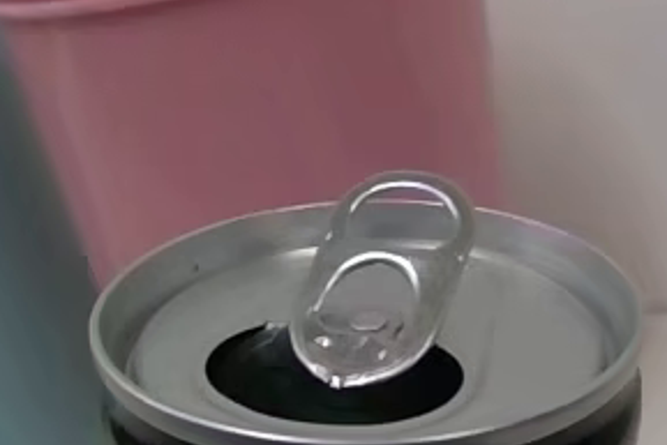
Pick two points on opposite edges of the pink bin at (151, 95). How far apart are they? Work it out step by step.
True size ≈ 13.4 cm
Edge pixels: (39, 128), (485, 39)
Size in the image = √((485 - 39)² + (128 - 39)²) = 455 px
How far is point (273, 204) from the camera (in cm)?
24.9
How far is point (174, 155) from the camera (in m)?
0.242
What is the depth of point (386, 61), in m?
0.241
